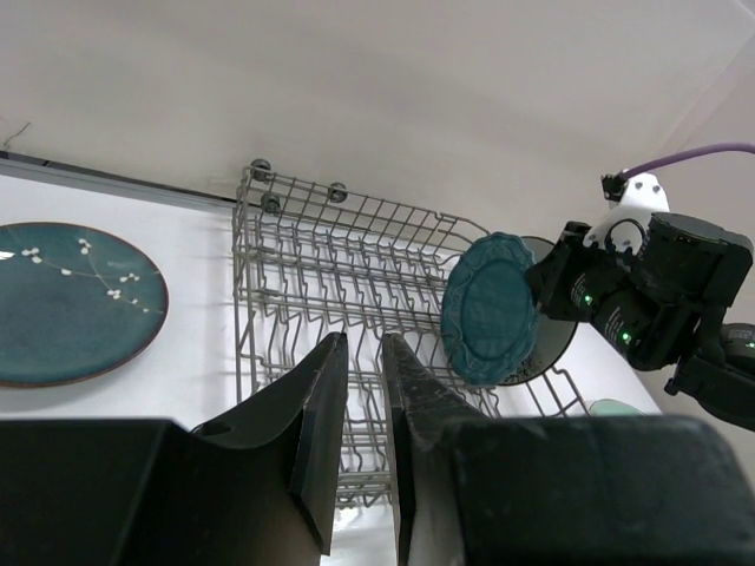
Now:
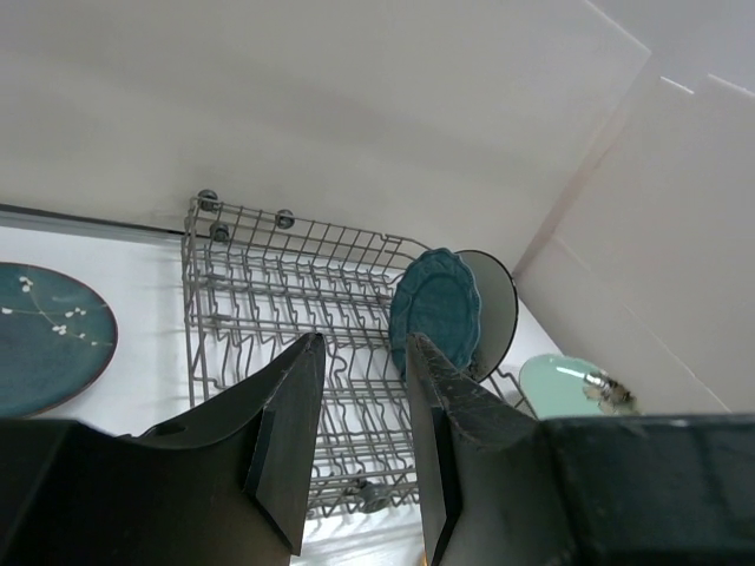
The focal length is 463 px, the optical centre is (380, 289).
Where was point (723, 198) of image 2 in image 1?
out of view
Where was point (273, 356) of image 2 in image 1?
[318, 339]
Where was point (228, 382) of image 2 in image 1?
[274, 360]
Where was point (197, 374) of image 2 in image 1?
[245, 351]
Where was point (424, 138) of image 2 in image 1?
[489, 113]
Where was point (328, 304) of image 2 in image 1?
[377, 284]
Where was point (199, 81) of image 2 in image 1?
[260, 45]
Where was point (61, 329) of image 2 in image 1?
[116, 294]
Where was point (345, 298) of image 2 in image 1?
[394, 278]
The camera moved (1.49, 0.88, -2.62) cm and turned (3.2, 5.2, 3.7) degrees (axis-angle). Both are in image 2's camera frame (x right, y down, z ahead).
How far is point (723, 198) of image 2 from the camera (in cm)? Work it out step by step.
Same point in image 1: out of view, so can't triangulate
Estimated depth ≈ 76.4 cm
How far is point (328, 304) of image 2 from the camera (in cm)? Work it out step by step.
Same point in image 1: (377, 284)
Lens distortion: small
With the camera's turn undone = (377, 284) rotated by (-3.2, -5.2, -3.7) degrees = (335, 311)
Parallax in x = 335 − 328 = 7 px, too small to triangulate
Estimated depth ≈ 74.3 cm
